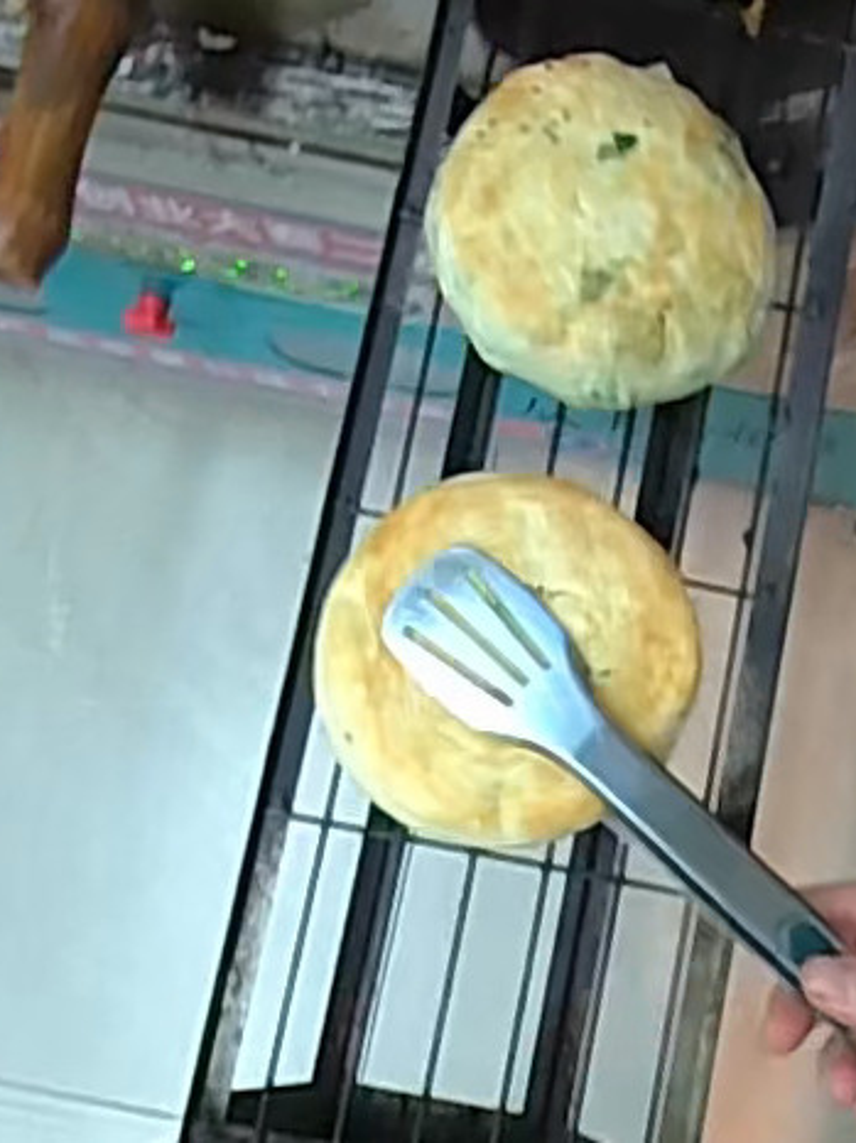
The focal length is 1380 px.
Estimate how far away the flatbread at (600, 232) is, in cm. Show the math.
Endpoints: (600, 53), (600, 411)
Physical size ≈ 12.0 cm
Apparent size = 411 − 53 = 358 px
Depth = focal length × physical size ÷ apparent size = 1380 × 12.0 ÷ 358 = 46.3 cm
